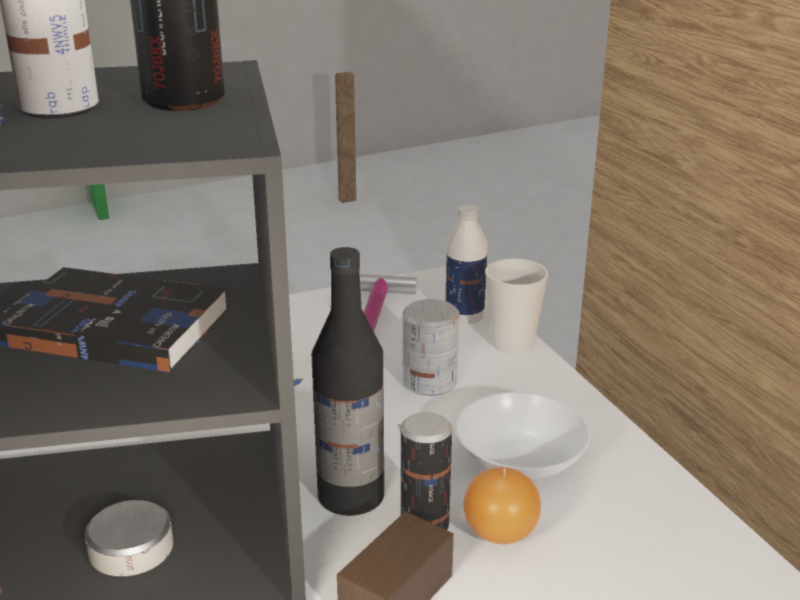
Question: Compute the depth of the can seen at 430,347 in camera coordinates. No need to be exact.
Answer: 128cm

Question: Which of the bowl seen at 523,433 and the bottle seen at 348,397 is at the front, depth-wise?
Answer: the bottle

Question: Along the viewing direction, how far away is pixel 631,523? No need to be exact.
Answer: 109cm

